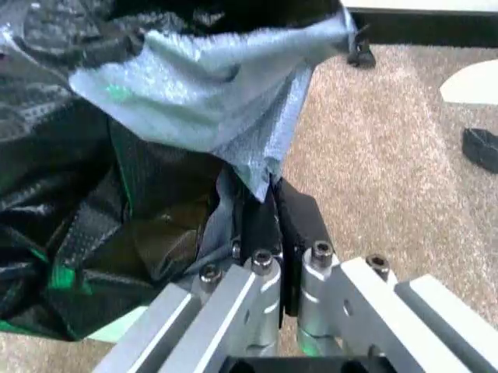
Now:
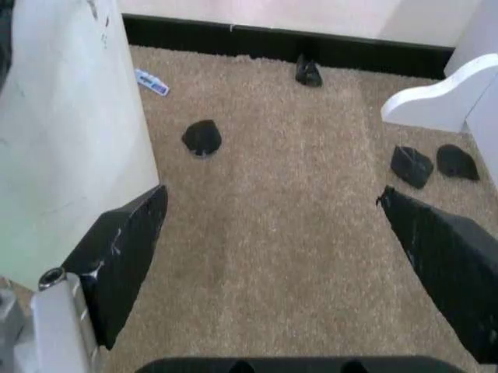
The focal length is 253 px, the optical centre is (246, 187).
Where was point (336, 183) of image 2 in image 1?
[411, 176]
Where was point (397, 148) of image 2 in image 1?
[466, 130]
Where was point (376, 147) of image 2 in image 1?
[443, 131]
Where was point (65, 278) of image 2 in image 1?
on the gripper
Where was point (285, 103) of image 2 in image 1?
[341, 90]
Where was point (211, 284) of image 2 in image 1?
hidden
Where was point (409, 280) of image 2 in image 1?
out of view
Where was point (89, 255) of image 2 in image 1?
on the gripper
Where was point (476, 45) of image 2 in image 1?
out of view
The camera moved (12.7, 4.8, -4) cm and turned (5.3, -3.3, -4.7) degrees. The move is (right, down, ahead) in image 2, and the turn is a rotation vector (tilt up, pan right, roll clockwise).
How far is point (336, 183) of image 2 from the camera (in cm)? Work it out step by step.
In image 1: (411, 176)
Lens distortion: small
Corrected for the turn = (411, 176) rotated by (-5.3, 3.3, 4.7) degrees = (432, 214)
Parallax in x = 432 − 336 = 96 px
Pixels from centre = 432 − 246 = 186 px
Depth = (focal length × move right − pixels from centre × move ahead) / parallax = (253 × 12.7 − 186 × (-4)) / 96 = (3213.1 − (-744)) / 96 = 3957.1 / 96 = 41.2 cm
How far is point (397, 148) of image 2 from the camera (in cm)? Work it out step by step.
In image 1: (466, 130)
Lens distortion: small, but non-square pixels can throw off triangulation
Estimated depth ≈ 42.9 cm
